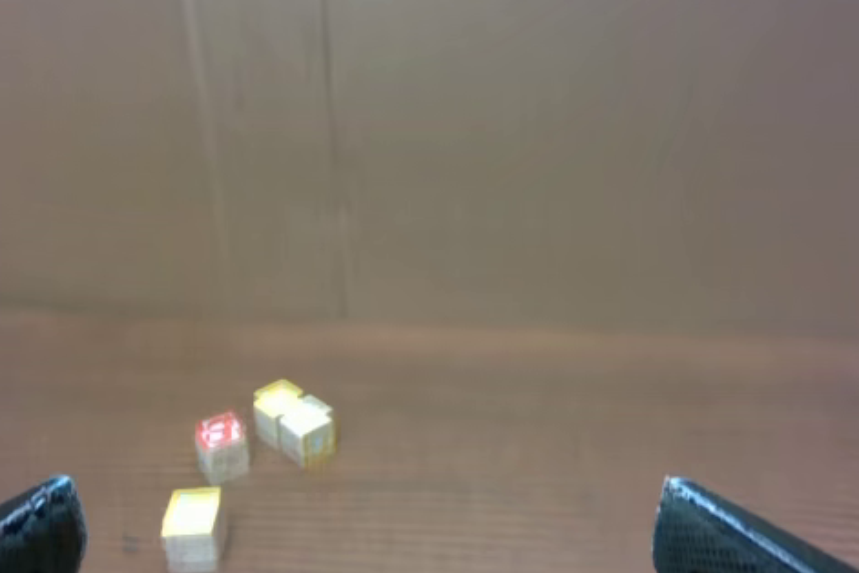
Check the distance from my fingertips to the block @ <221, 442>. No need to be exact. Reply in plain English. -> The fingertips are 0.35 meters from the block @ <221, 442>.
